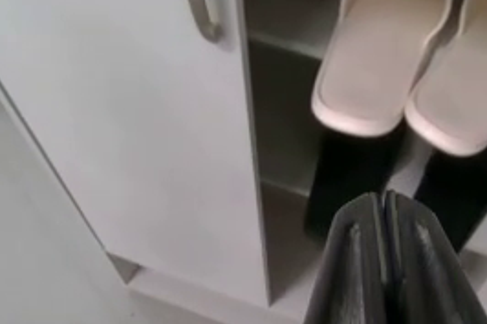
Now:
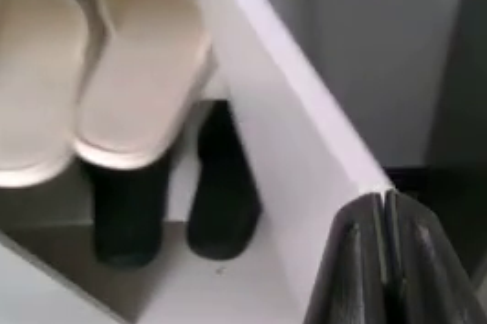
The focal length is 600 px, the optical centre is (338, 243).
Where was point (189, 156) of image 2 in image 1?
[415, 167]
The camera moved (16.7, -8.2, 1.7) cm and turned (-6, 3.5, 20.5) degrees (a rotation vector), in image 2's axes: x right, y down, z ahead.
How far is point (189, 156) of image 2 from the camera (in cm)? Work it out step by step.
In image 1: (415, 167)
Lens distortion: small
Without the rotation = (415, 167) rotated by (6, -3.5, -20.5) degrees = (337, 88)
Disparity in x = 337 − 189 = 148 px
Pixels from centre = 337 − 338 = -1 px
Depth = (focal length × move right − pixels from centre × move ahead) ÷ disparity = (600 × 16.7 − (-1) × 1.7) ÷ 148 = (10020 − (-1.7)) ÷ 148 = 10021.7 ÷ 148 = 67.7 cm
